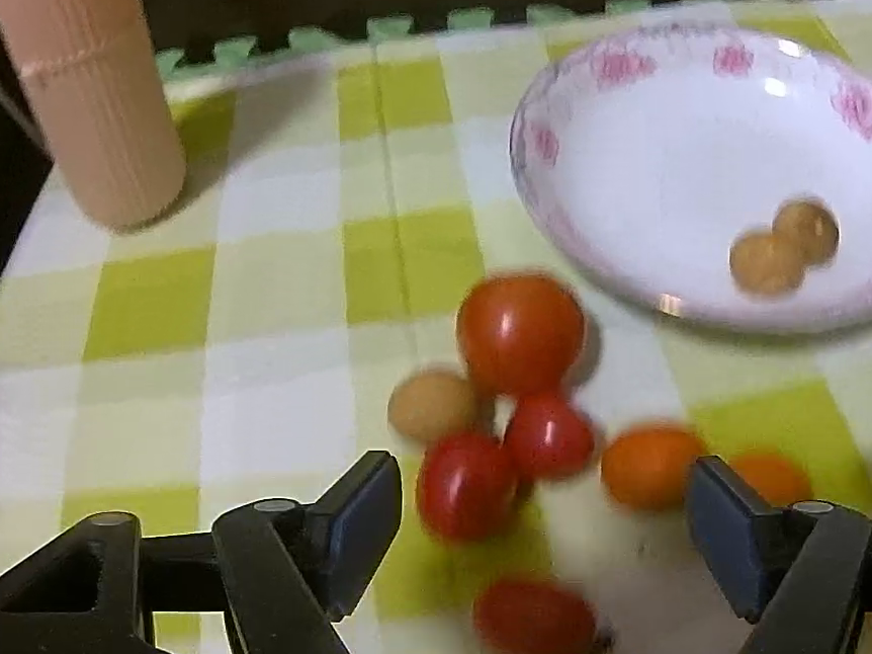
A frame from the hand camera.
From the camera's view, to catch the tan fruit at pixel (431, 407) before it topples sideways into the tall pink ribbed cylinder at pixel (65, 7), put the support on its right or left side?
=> left
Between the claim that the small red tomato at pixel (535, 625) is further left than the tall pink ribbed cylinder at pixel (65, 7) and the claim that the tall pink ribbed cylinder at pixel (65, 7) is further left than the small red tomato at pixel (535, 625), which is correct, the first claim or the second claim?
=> the second claim
